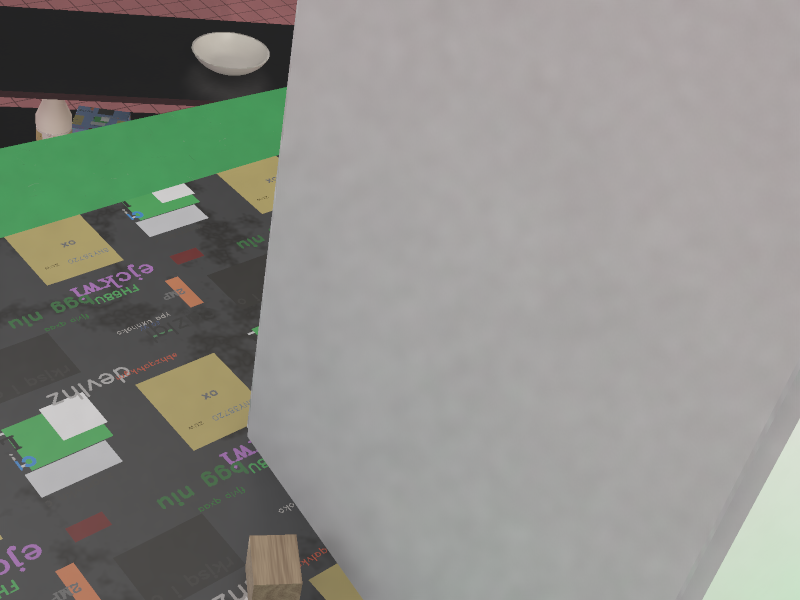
Judge whether the block at (273,568) lies more than 30 cm away from the camera.
a) No
b) Yes

b

How far is the point at (52,253) from me, looking through this camera?
a) 79.4 cm
b) 38.0 cm
c) 114.8 cm
d) 54.9 cm

a

Depth of the point at (657,542) from the viewer?
a) 78.4 cm
b) 40.6 cm
c) 151.5 cm

b

depth from camera for the point at (319,290)
a) 32.2 cm
b) 18.2 cm
c) 10.3 cm
d) 57.0 cm

d

Report the depth value at the point at (517,560).
a) 17.3 cm
b) 48.2 cm
c) 28.9 cm

b

